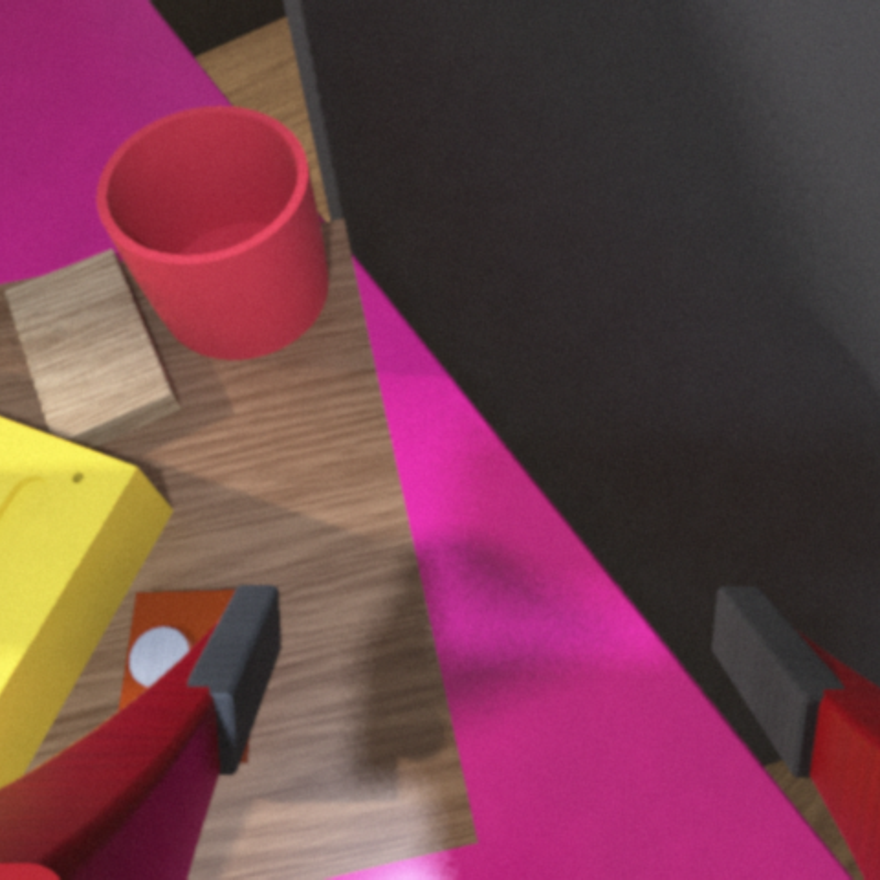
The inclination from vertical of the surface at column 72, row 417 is 90°.
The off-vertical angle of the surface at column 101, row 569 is 0°.
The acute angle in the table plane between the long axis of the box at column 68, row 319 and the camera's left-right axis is 63°.
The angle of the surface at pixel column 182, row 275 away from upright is 0°.
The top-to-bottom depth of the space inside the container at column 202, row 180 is 78mm.
